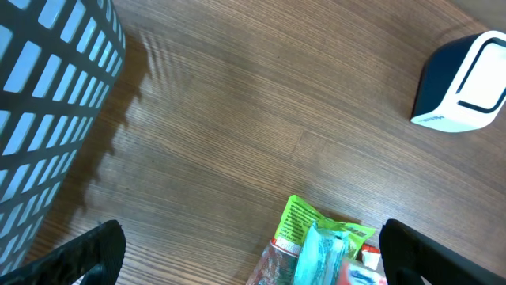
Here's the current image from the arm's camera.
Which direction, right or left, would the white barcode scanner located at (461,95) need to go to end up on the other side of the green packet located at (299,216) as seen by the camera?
left
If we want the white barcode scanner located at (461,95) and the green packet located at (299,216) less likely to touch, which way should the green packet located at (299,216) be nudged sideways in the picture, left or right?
left
